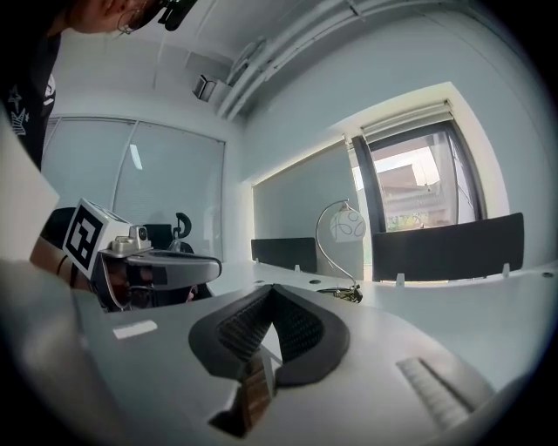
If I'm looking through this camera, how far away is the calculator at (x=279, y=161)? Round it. I'd need a view that shows the calculator, and this one doesn't.
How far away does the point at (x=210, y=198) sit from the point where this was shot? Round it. approx. 1.4 m
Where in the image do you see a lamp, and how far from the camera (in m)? (x=347, y=226), 0.4 m
